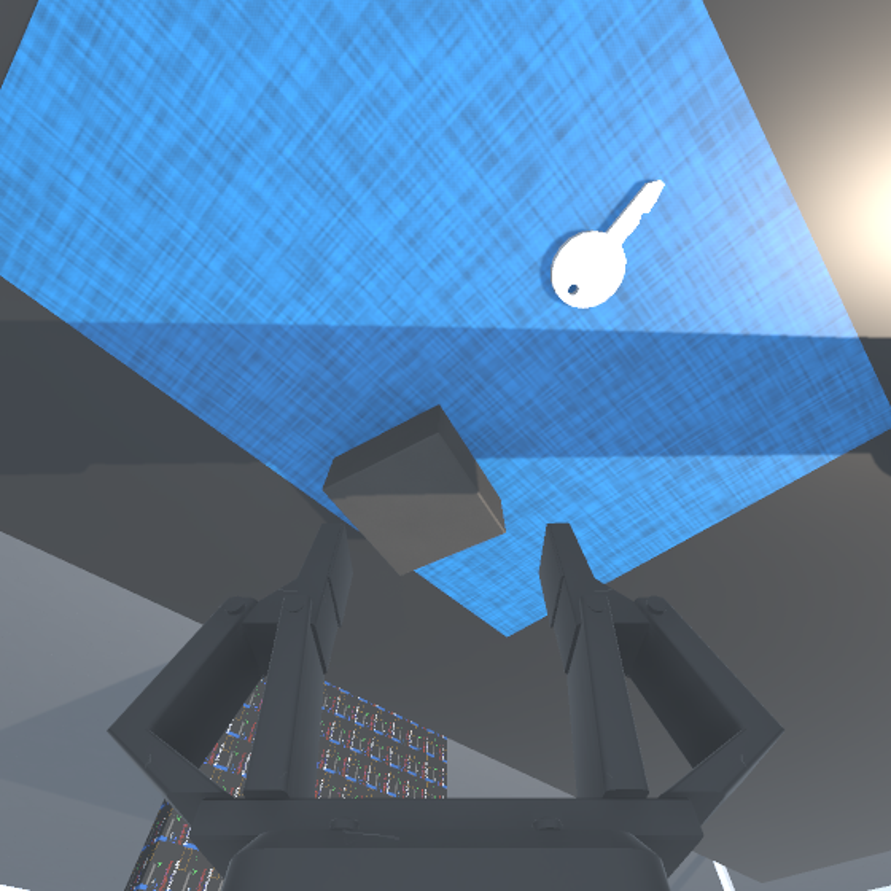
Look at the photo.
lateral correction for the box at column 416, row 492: left: 1.3 cm
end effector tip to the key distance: 11.7 cm
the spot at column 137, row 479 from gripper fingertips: 17.0 cm
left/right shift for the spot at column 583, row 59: right: 4.1 cm
